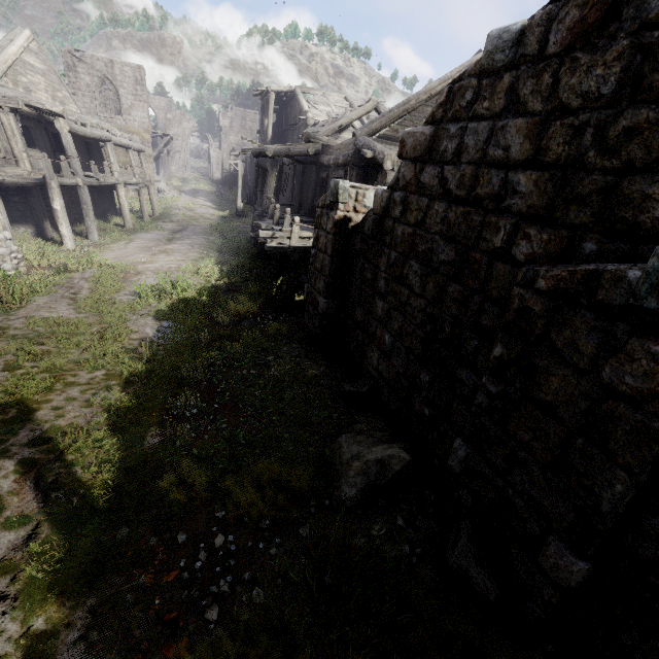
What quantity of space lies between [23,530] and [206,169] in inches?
2975

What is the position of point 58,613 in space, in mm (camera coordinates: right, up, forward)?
(-2194, -2294, 2664)

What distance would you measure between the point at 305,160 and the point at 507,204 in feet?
50.5

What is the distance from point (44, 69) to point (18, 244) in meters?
10.7

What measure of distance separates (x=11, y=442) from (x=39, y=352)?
2.43 m

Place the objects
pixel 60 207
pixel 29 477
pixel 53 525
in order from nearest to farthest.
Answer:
pixel 53 525, pixel 29 477, pixel 60 207

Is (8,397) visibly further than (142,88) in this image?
No

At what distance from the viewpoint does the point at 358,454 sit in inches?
177

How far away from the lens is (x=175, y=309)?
28.1 ft

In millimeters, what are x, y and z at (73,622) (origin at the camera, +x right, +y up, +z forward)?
(-2046, -2342, 2635)

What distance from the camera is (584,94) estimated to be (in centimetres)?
254

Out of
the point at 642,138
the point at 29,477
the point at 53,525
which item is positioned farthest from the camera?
the point at 29,477

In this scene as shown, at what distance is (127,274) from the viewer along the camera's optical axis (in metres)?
10.9

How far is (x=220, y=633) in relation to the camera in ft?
8.66

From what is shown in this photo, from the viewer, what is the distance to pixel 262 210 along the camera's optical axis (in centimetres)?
1512

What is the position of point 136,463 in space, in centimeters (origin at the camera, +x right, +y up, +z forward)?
(-239, -166, 408)

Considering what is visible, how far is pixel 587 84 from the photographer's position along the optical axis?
2.52 meters

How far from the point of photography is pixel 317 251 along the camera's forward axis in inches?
289

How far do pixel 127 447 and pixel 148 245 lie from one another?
13684mm

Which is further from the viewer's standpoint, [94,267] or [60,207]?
[60,207]

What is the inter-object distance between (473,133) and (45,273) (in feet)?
39.6

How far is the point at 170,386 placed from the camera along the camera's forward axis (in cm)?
575

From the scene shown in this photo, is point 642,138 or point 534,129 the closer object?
point 642,138
